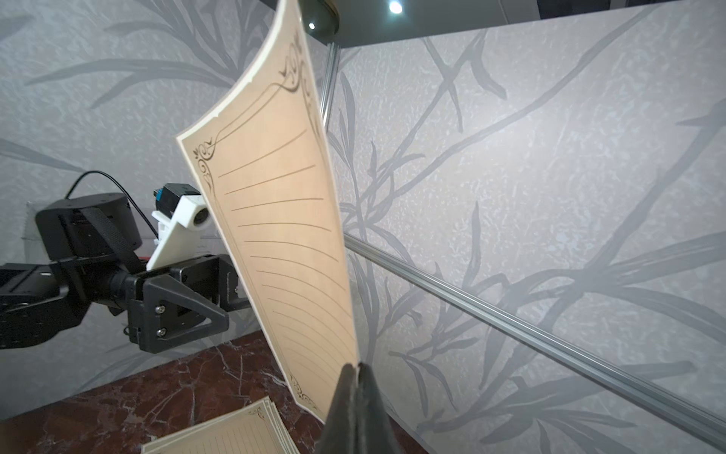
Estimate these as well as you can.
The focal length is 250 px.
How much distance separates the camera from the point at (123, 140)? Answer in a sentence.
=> The point at (123, 140) has a depth from the camera of 55.3 cm.
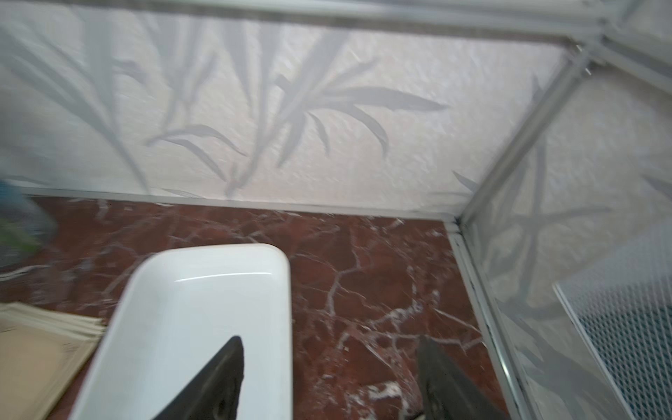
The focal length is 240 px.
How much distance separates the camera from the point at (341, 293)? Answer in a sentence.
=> The point at (341, 293) has a depth from the camera of 45.5 cm.
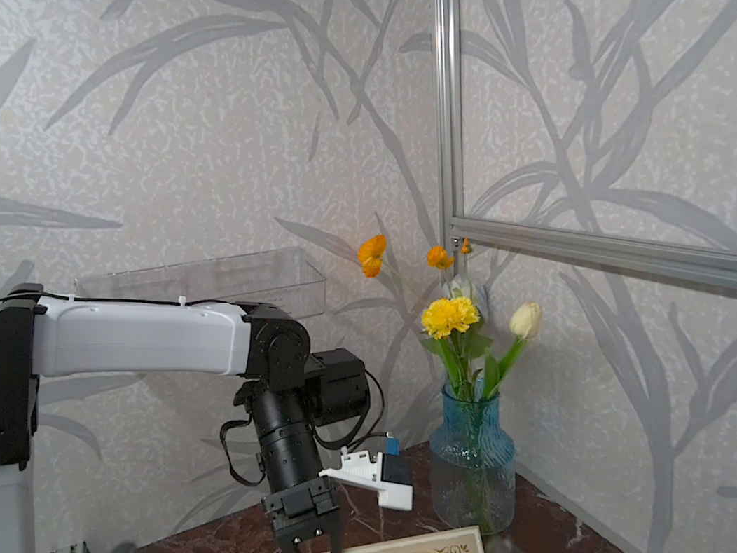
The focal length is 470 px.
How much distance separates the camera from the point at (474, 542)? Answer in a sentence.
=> The point at (474, 542) has a depth from the camera of 44.6 cm.
